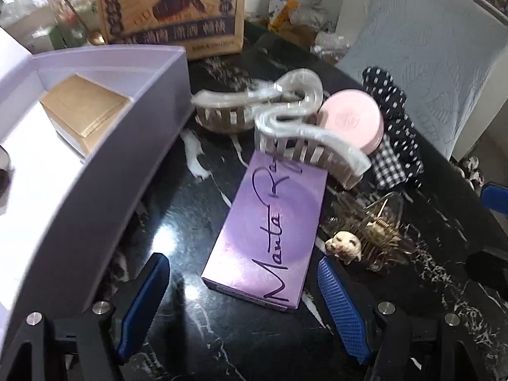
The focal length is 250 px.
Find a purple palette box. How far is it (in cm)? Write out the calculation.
Position in the image: (259, 260)
Edge pixels: (226, 217), (313, 243)
Apparent span = √((313 - 226)² + (243 - 217)²) = 91 px
Actual span ≈ 4.9 cm
Depth = focal length · actual span / apparent span = 250 · 4.9 / 91 = 13.5 cm
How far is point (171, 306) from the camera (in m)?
0.123
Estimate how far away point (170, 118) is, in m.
0.169
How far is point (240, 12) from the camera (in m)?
0.223
